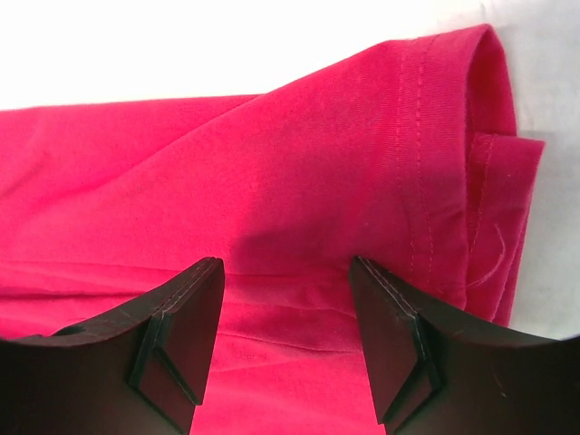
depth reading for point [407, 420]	3.5 inches
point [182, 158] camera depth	5.9 inches
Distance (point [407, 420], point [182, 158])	4.8 inches
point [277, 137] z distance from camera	5.3 inches
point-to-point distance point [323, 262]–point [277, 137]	2.1 inches
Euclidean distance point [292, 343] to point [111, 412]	3.9 inches
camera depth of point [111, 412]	2.5 inches
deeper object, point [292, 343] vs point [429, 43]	Point [292, 343]
